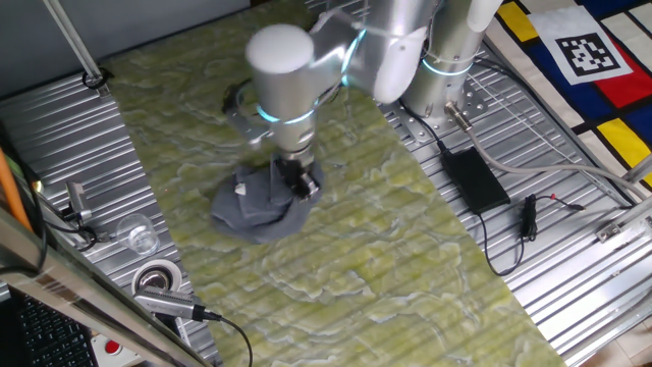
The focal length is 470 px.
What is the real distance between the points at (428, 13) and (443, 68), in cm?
42.6
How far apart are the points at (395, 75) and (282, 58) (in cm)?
17.0
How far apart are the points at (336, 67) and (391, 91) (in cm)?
9.1
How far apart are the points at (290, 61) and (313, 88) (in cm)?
8.3
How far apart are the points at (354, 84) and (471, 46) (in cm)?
40.7
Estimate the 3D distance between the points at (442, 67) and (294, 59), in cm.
52.7
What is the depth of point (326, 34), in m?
0.696
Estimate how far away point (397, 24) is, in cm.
66.0
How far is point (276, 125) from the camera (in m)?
0.768
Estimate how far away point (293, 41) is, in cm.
63.5
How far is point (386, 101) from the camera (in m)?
0.724
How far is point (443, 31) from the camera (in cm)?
99.0
